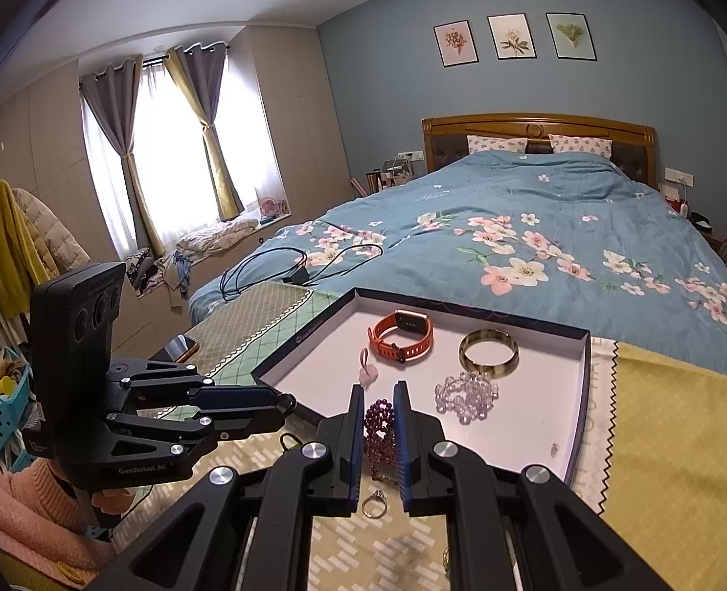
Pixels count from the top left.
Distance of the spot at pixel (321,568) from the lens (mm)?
136 millimetres

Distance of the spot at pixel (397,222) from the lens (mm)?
1065 millimetres

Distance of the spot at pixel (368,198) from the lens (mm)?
1429 millimetres

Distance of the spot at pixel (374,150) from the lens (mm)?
2631 millimetres

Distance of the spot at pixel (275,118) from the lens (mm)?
2177 millimetres

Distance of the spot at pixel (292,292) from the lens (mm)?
508 millimetres

